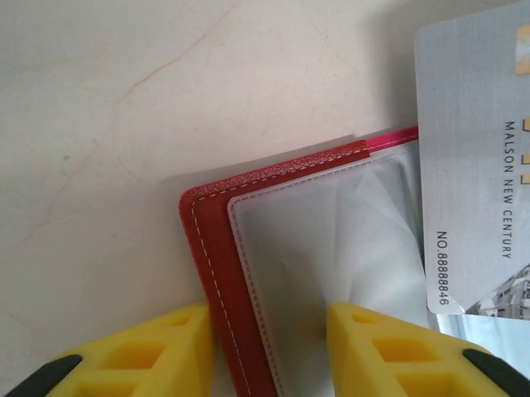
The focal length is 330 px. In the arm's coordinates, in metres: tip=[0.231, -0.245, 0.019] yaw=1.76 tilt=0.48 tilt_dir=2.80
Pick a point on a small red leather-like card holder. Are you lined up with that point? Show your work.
Small red leather-like card holder: pixel (203, 204)
Spot straight below the gripper: (270, 319)
Offset right in the image ≈ -0.018 m
Offset up in the image ≈ 0.034 m
Image right, in the arm's axes = (cos(yaw), sin(yaw)) = (cos(1.76), sin(1.76)) = (-0.188, 0.982)
Image up, in the arm's axes = (-sin(yaw), cos(yaw)) = (-0.982, -0.188)
Move = offset right · image right + offset up · image up = -0.018 · (-0.188, 0.982) + 0.034 · (-0.982, -0.188) = (-0.030, -0.024) m
New position = tip + move = (0.231, -0.245) + (-0.030, -0.024) = (0.201, -0.269) m
Distance to move = √((-0.030)² + (-0.024)²) = 0.038 m
Lined up (within 0.02 m)? 0.038 ≥ 0.02, so no
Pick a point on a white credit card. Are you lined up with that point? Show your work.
White credit card: pixel (474, 57)
Spot straight below the gripper: (270, 319)
Offset right in the image ≈ 0.048 m
Offset up in the image ≈ 0.070 m
Image right, in the arm's axes = (cos(yaw), sin(yaw)) = (cos(1.76), sin(1.76)) = (-0.188, 0.982)
Image up, in the arm's axes = (-sin(yaw), cos(yaw)) = (-0.982, -0.188)
Move = offset right · image right + offset up · image up = 0.048 · (-0.188, 0.982) + 0.070 · (-0.982, -0.188) = (-0.078, 0.034) m
New position = tip + move = (0.231, -0.245) + (-0.078, 0.034) = (0.153, -0.211) m
Distance to move = √((-0.078)² + 0.034²) = 0.085 m
Lined up (within 0.02 m)? 0.085 ≥ 0.02, so no
